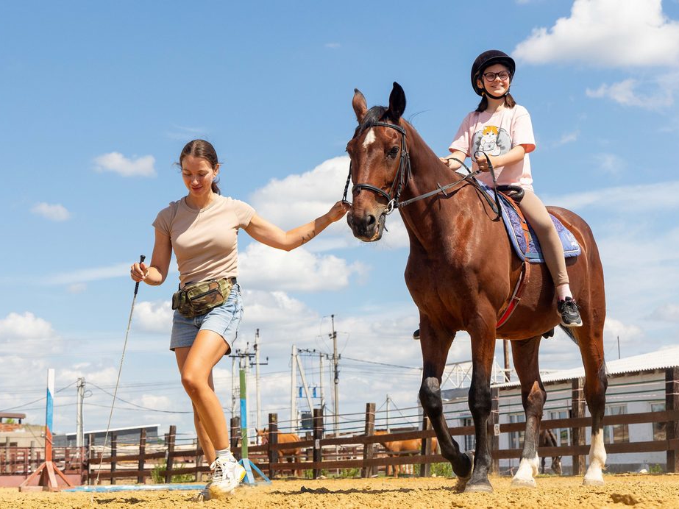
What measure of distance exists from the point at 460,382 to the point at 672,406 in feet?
82.4

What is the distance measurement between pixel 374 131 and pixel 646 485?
3.57 meters

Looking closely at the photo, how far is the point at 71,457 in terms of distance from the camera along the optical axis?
1143 inches

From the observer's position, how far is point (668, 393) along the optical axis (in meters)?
13.2

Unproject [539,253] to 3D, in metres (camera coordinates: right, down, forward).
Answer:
(1.67, -0.01, 6.75)

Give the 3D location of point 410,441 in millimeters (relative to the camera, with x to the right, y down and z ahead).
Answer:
(2449, 6426, 27880)

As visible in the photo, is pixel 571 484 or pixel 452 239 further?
pixel 571 484

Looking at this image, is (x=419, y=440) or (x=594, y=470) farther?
(x=419, y=440)

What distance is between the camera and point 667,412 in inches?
502

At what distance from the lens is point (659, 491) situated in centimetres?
541

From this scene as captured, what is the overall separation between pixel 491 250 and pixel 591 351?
2.24 meters

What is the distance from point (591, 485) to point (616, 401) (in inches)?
799

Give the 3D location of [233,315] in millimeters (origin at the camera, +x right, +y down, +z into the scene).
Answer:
(-745, 432, 5728)

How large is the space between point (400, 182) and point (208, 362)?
6.04ft

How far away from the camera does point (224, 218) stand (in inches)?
232

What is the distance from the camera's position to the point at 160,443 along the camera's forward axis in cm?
2394

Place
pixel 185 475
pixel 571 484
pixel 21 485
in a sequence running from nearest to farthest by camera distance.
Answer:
1. pixel 571 484
2. pixel 21 485
3. pixel 185 475

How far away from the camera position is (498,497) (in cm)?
515

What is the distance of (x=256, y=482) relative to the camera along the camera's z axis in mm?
12914

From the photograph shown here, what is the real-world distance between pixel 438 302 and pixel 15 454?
89.6 feet

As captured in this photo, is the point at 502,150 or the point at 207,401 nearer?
the point at 207,401

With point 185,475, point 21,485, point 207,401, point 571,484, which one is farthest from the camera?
point 185,475

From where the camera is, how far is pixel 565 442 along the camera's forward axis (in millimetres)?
30079
